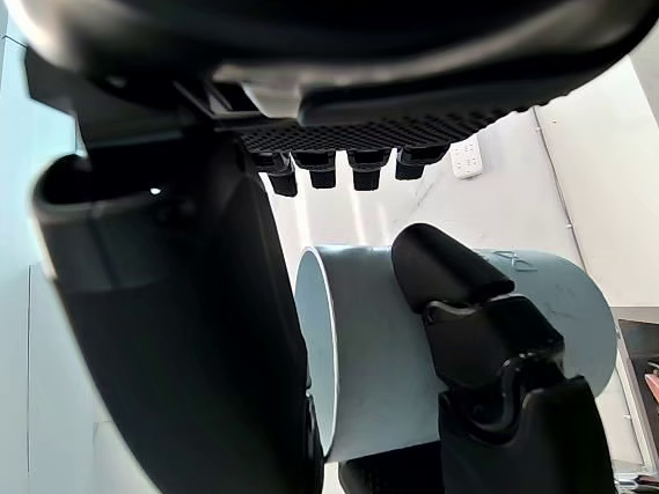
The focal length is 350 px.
Tell me how far into the scene the spot at pixel (433, 303) sits, measured from the camera. Roughly is fine.
The camera is separated from the spot at pixel (433, 303) by 4 in.
Tell me how far into the scene the cup seen at (361, 367) sits, measured from the camera. Roughly is fine.
The camera is separated from the cup seen at (361, 367) by 4 in.
Tell me how far into the scene the spot at pixel (403, 377) sits, measured from the camera. Roughly is fine.
The camera is separated from the spot at pixel (403, 377) by 4 in.
Tell me how far into the scene the spot at pixel (477, 333) sits, measured from the camera. Roughly is fine.
The camera is separated from the spot at pixel (477, 333) by 3 in.
Tell me how far into the scene the spot at pixel (515, 319) sits, measured from the camera. Roughly is fine.
The camera is separated from the spot at pixel (515, 319) by 3 in.
Tell me how far into the scene the spot at pixel (443, 388) sits, measured from the camera. Roughly is fine.
The camera is separated from the spot at pixel (443, 388) by 4 in.
I'm wondering how far the cup seen at (361, 367) is from the spot at pixel (433, 303). Roughly is fine.
The vector from the spot at pixel (433, 303) to the cup seen at (361, 367) has a length of 1 in.
